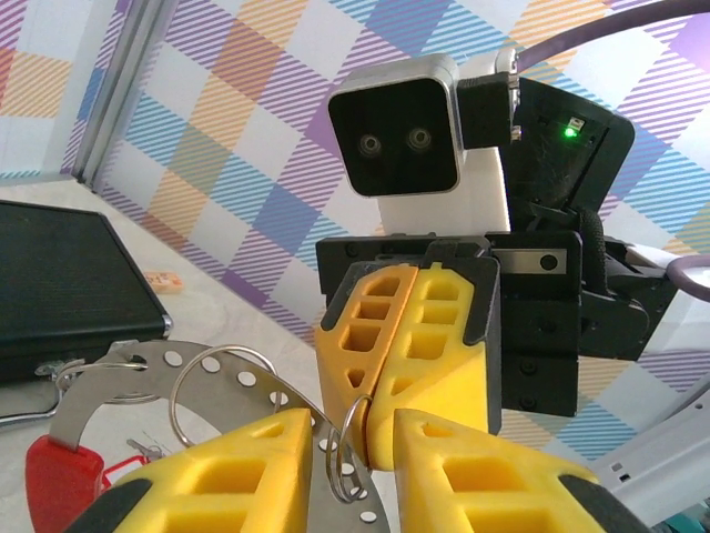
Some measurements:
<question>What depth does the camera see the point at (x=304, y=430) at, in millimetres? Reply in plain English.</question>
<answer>Relative to the camera, the point at (x=304, y=430) sits at a depth of 82 millimeters.</answer>
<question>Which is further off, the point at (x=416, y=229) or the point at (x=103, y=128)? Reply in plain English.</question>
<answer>Comparing the point at (x=416, y=229) with the point at (x=103, y=128), the object at greater depth is the point at (x=103, y=128).</answer>
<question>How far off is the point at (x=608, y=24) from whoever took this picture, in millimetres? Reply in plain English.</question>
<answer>The point at (x=608, y=24) appears at a camera distance of 165 millimeters.</answer>
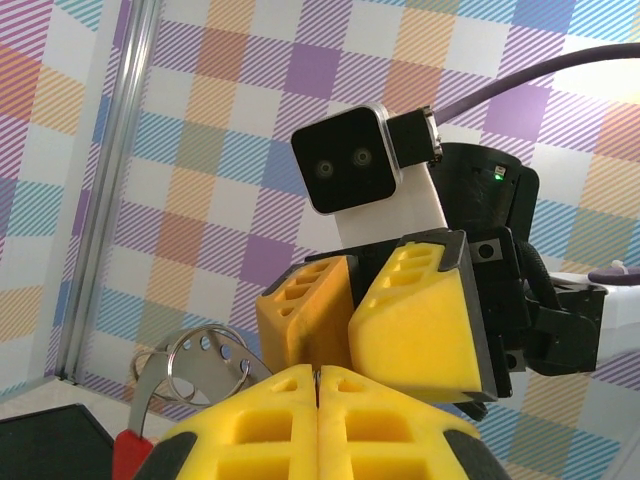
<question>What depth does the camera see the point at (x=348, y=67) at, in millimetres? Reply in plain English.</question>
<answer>Relative to the camera, the point at (x=348, y=67) sits at a depth of 686 millimeters.</answer>
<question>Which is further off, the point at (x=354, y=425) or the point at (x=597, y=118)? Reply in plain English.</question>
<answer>Comparing the point at (x=354, y=425) with the point at (x=597, y=118), the object at greater depth is the point at (x=597, y=118).</answer>
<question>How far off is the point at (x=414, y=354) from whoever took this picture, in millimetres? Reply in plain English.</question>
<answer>The point at (x=414, y=354) appears at a camera distance of 98 millimeters.</answer>
